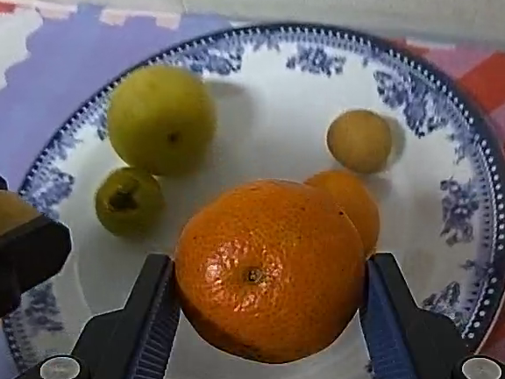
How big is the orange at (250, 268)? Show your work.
True size ≈ 3.9 cm
Edges: (174, 261), (362, 280)
Size in pixels = √((362 - 174)² + (280 - 261)²) = 189 px
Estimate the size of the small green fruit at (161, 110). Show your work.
True size ≈ 4.6 cm
Edges: (161, 66), (161, 175)
Size in pixels = 175 - 66 = 109 px
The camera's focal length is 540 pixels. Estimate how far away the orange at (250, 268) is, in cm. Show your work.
Depth = focal length × true size / size in pixels = 540 × 3.9 / 189 = 11.1 cm
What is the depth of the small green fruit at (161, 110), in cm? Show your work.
Depth = focal length × true size / size in pixels = 540 × 4.6 / 109 = 22.8 cm
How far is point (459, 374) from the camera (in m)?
0.071
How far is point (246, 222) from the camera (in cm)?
10.7
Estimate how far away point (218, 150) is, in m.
0.248
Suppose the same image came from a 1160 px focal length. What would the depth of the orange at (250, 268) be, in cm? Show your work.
Depth = focal length × true size / size in pixels = 1160 × 3.9 / 189 = 23.9 cm
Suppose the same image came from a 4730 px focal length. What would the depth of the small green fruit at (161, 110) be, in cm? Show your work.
Depth = focal length × true size / size in pixels = 4730 × 4.6 / 109 = 199.6 cm
